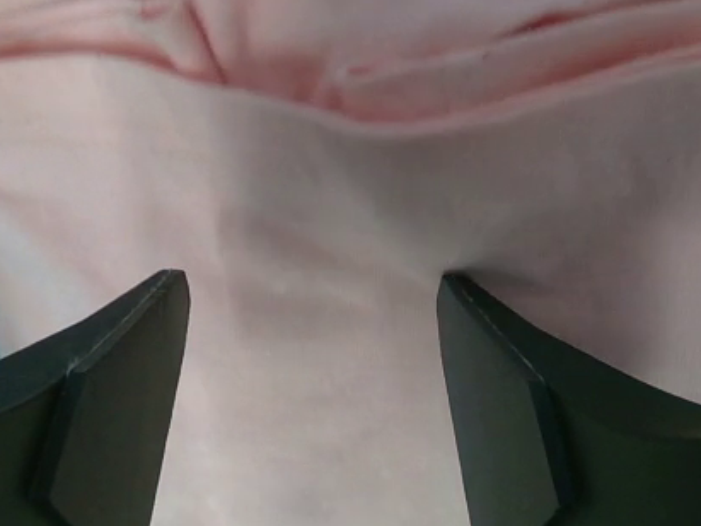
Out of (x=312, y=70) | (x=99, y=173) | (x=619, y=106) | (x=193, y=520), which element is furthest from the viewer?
(x=193, y=520)

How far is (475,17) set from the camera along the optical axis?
120 millimetres

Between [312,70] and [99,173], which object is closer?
[312,70]

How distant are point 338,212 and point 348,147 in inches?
0.64

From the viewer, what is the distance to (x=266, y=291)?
0.168 meters

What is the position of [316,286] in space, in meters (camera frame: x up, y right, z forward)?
(-0.005, -0.008, 0.162)

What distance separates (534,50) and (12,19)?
137 millimetres

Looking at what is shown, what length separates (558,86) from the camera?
0.118 m

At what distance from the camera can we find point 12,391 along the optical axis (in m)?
0.077

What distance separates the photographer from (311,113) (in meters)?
0.139

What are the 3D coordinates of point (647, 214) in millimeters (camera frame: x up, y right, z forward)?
(9, 53, 122)

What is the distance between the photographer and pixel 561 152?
122 mm

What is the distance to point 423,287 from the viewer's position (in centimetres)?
15.1

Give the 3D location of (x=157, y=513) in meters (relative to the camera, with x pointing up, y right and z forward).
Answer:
(-0.084, -0.065, 0.228)

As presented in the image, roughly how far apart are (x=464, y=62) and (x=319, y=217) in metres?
0.048

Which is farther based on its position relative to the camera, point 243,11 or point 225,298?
point 225,298

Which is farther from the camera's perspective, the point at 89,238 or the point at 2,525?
the point at 89,238

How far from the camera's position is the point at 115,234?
0.181 meters

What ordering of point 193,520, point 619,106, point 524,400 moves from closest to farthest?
point 524,400, point 619,106, point 193,520

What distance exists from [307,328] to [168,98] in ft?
0.217

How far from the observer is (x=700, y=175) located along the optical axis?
115 millimetres

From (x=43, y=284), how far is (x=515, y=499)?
164 mm

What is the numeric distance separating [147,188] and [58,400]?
0.098 metres
